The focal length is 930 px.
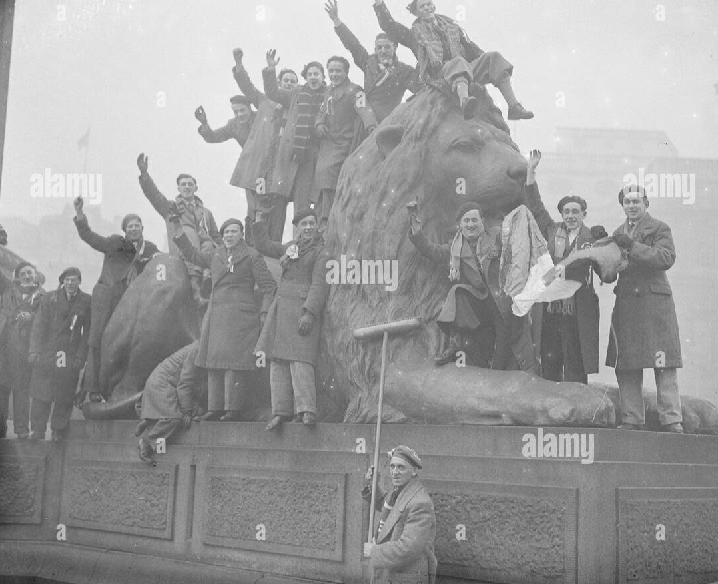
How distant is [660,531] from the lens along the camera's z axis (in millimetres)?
5162

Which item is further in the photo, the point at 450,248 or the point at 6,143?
the point at 6,143

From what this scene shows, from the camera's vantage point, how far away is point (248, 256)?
681cm

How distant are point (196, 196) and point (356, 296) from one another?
5.68 feet

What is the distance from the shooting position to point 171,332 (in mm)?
7173

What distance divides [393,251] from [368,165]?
0.70 metres

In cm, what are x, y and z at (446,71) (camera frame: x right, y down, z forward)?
(60, -152, 641)

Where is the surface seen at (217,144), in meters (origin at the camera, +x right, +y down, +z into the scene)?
(-1.13, -1.18, 7.45)

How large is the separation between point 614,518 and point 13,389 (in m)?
4.78

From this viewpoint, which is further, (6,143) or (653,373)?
(6,143)

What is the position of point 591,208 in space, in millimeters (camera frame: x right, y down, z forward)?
(1489, -537, 5953)

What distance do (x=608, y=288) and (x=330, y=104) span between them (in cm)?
257

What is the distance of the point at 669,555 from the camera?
519 centimetres

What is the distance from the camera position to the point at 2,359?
7.38m

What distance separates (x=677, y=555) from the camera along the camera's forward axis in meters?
5.23

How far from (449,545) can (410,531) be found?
0.64m

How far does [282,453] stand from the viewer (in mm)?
6203

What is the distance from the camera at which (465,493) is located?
5.42 meters

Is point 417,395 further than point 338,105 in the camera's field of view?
No

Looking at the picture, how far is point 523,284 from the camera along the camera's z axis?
5.80 metres

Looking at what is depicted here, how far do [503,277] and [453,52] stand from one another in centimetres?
170
